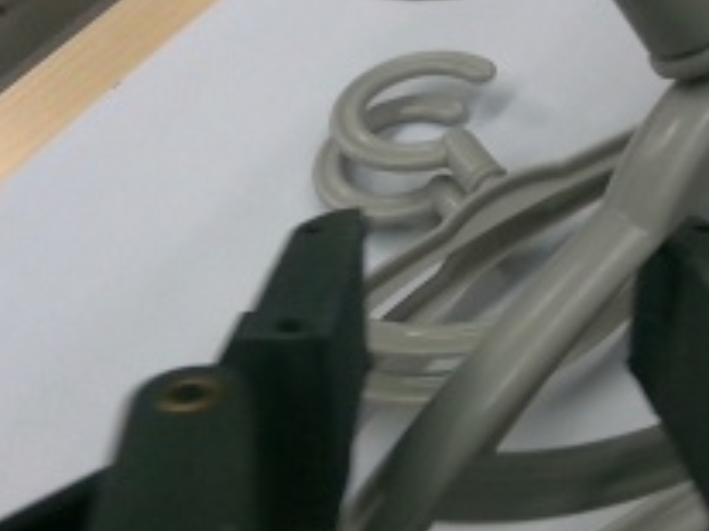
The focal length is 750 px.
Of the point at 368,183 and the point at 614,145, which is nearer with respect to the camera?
the point at 614,145

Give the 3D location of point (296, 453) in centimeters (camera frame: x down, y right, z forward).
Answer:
(1.9, -0.6, 7.9)

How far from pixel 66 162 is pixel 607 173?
22.9 centimetres

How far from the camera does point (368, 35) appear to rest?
0.314 m

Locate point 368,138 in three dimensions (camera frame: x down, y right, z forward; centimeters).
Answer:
(-4.2, 0.5, 24.4)

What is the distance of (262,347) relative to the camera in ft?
0.251

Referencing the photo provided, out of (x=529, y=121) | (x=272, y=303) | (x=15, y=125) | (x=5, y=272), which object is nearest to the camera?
(x=272, y=303)

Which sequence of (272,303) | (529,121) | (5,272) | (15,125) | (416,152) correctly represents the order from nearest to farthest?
(272,303), (416,152), (529,121), (5,272), (15,125)

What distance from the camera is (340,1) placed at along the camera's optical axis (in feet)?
1.093

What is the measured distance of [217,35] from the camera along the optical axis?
1.139 feet

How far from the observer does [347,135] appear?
24.9 centimetres

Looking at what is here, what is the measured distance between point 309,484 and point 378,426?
135 mm

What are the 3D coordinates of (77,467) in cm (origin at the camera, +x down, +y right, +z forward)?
(6.1, -8.3, 24.1)

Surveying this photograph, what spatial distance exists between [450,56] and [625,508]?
0.540 feet

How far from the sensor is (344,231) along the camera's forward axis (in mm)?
99

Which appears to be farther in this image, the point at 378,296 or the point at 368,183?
the point at 368,183

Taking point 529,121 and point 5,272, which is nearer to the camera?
point 529,121

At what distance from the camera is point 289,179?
0.280 meters

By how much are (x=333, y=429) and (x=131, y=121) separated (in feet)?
0.919

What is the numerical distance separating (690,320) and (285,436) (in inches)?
1.86

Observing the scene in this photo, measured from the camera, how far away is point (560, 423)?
0.197 metres

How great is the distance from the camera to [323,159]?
26.8cm

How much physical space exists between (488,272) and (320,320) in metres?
0.153
